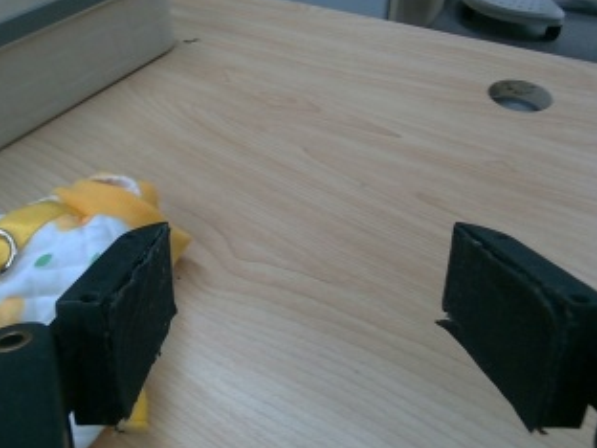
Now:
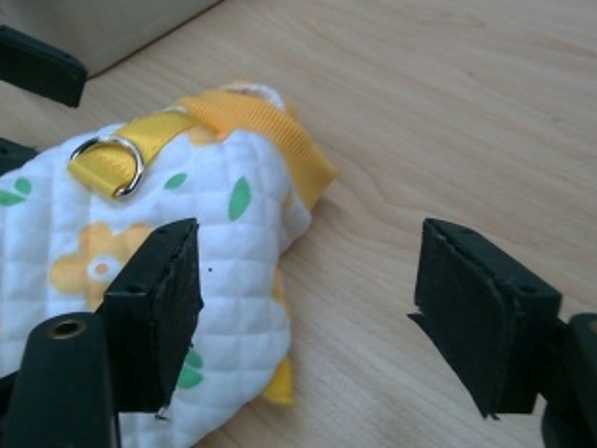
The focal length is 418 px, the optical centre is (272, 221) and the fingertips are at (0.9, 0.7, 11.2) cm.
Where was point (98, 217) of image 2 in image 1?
out of view
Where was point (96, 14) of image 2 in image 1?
out of view
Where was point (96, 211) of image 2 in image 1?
out of view
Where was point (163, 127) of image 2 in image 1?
[35, 216]
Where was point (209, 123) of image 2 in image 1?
[77, 209]
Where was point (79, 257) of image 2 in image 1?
out of view
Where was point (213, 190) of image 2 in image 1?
[74, 265]
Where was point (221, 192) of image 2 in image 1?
[80, 266]
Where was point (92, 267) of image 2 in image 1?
out of view
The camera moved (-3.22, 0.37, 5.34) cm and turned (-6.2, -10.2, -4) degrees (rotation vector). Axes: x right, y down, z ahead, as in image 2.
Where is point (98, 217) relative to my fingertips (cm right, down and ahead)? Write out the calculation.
Match in image 1: out of view, so can't triangulate
Estimated depth ≈ 12.9 cm
Right of the camera = (x - centre x) × depth / focal length = (98 - 272) × 12.9 / 418 = -5.4 cm
Down from the camera = (y - centre y) × depth / focal length = (217 - 221) × 12.9 / 418 = -0.1 cm
Offset = (right, down, depth) - fingertips = (-5.4, -0.1, 12.9) - (0.9, 0.7, 11.2) = (-6.3, -0.8, 1.7) cm
Between the fingers? no
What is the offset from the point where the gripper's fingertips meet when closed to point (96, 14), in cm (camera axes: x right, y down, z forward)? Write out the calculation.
Match in image 1: out of view, so can't triangulate
Estimated depth ≈ 28.2 cm
Right of the camera ≈ -12.0 cm
Down from the camera ≈ -14.1 cm
Offset = (right, down, depth) - fingertips = (-12.0, -14.1, 28.2) - (0.9, 0.7, 11.2) = (-12.9, -14.8, 17.0) cm
Between the fingers? no
